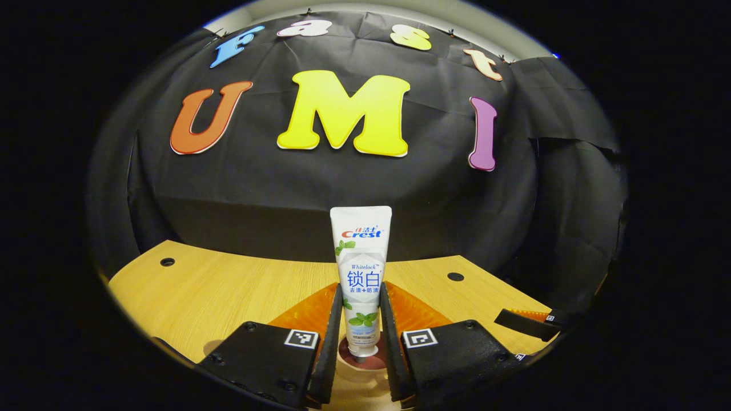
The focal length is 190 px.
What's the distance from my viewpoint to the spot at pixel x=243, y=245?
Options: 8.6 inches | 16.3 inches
16.3 inches
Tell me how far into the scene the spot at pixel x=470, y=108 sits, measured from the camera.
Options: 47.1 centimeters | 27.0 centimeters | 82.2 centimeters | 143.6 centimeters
47.1 centimeters
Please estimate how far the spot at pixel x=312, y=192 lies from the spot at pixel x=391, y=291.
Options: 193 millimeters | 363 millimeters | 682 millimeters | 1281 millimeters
363 millimeters
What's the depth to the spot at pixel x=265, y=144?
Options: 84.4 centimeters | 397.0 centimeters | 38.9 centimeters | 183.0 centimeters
38.9 centimeters
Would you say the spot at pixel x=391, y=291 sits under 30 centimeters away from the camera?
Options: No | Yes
Yes
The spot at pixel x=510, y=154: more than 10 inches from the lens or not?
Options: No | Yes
Yes
